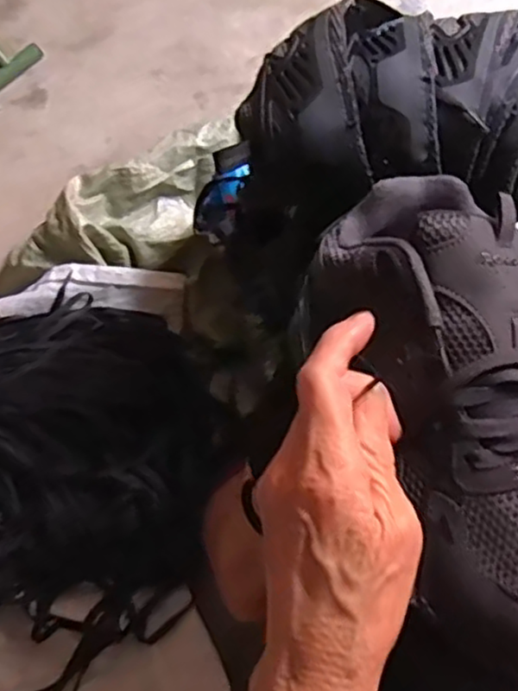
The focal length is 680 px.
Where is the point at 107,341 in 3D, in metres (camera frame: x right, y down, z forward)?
(-0.152, -0.006, 0.720)

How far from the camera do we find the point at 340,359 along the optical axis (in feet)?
0.921

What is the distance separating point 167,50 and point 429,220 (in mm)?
810

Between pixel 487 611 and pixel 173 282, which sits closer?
pixel 487 611

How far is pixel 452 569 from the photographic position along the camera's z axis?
296 mm

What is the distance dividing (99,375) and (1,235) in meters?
0.360

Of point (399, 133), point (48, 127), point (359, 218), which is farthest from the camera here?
point (48, 127)

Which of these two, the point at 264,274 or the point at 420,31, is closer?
the point at 420,31

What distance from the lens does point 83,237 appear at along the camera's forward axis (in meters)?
0.764

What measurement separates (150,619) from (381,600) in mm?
500

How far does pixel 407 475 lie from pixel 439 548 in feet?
0.109

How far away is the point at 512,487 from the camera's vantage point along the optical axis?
0.290m

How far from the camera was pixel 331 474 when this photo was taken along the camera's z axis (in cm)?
26.3

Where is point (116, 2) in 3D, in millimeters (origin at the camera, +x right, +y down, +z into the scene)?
(-215, -523, 1019)

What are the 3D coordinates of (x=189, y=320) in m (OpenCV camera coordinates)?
(-0.079, -0.031, 0.818)

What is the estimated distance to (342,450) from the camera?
0.267 metres

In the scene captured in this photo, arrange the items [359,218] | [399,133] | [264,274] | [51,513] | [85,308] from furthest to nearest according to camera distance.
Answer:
[85,308] → [51,513] → [264,274] → [399,133] → [359,218]

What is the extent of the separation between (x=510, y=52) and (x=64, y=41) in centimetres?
78.8

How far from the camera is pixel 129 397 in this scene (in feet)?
2.289

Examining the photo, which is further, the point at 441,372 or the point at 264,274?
the point at 264,274

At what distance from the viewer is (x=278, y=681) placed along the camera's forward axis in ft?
0.900

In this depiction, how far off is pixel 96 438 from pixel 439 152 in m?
0.436

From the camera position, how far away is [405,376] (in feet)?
1.009
